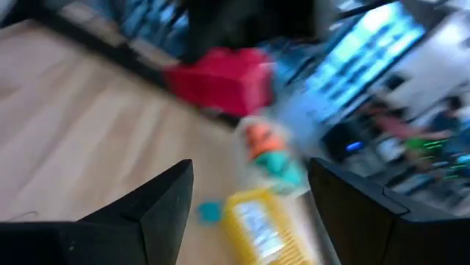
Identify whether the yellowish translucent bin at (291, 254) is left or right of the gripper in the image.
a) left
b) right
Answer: b)
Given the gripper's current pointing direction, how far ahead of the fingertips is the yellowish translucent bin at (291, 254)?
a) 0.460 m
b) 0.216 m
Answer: b)
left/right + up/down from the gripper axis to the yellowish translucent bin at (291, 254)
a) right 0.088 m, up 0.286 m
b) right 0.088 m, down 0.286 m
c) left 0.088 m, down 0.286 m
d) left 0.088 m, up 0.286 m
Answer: b)
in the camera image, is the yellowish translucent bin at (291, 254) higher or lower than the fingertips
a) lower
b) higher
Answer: a)
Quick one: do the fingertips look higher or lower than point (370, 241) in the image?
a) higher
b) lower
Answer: a)
